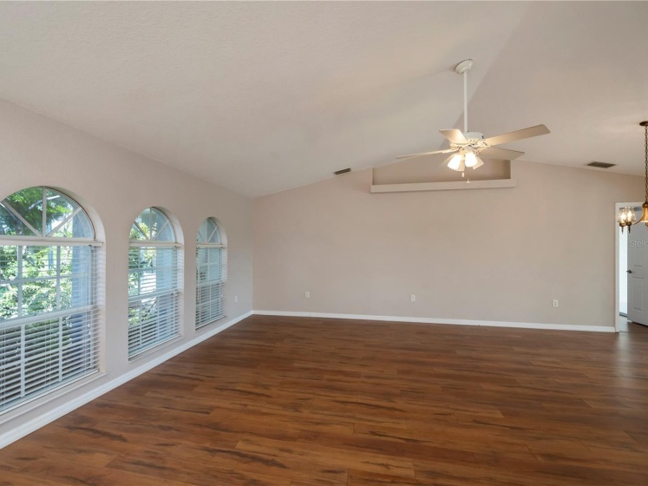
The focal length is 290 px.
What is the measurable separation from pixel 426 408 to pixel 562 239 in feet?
14.4

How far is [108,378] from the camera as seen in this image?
9.06ft

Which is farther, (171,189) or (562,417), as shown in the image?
(171,189)

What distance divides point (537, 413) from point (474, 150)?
2326mm

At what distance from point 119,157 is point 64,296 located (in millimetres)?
1416

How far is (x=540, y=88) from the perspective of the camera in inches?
117

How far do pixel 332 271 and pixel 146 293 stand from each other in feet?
11.1

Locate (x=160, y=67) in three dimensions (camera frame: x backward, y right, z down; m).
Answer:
(-1.87, -1.09, -1.17)

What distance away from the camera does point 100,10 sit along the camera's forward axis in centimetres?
140

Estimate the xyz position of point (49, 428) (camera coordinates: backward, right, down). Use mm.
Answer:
(-2158, -2146, 1442)

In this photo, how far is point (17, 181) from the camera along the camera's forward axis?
2.02 metres

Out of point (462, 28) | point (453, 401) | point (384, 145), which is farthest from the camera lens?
point (384, 145)

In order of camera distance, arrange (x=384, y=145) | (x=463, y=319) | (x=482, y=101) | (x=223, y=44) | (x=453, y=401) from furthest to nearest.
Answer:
(x=463, y=319), (x=384, y=145), (x=482, y=101), (x=453, y=401), (x=223, y=44)

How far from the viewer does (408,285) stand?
5589 millimetres

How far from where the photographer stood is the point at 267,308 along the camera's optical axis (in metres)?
6.07

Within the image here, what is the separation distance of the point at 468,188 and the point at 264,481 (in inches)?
207

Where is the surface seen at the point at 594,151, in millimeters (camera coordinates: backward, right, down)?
(-4376, 3909, -1328)

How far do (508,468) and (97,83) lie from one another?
370 centimetres

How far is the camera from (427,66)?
2.55 metres

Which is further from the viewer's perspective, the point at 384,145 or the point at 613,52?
the point at 384,145

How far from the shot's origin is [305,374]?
3.22 meters

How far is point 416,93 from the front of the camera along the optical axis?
302 cm
